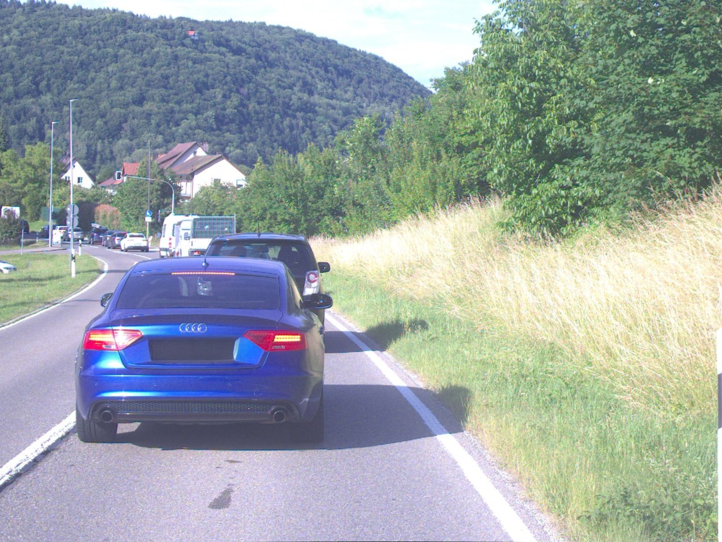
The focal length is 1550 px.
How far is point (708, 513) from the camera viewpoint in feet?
25.0

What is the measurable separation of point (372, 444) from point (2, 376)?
6.68 meters

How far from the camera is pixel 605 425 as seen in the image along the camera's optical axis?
1126 cm

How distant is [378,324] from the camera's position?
86.4 feet

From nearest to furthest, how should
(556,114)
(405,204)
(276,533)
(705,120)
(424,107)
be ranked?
(276,533)
(705,120)
(556,114)
(405,204)
(424,107)

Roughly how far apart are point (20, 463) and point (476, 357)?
7893 mm

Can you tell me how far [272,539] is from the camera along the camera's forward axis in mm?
7831

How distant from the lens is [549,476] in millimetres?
9515

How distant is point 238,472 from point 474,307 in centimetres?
1798

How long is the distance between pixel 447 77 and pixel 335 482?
203 ft

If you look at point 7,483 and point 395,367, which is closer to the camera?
point 7,483

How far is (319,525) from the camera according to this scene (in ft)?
27.2

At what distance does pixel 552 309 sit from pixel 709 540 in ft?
41.9

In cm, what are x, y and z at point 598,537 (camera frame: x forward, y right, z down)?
(764, 117, 131)

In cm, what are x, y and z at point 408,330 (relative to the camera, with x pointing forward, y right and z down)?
(2306, 71, 88)

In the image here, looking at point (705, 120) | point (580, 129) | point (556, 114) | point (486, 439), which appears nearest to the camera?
point (486, 439)

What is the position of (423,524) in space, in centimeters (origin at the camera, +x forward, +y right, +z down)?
(842, 34, 137)

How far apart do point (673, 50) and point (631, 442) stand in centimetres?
1855

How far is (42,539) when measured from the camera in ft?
26.0

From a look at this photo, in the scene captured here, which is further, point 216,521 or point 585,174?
point 585,174

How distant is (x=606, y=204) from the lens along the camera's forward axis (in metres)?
35.4

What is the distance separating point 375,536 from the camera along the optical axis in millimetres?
8059

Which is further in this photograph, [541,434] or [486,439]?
[486,439]
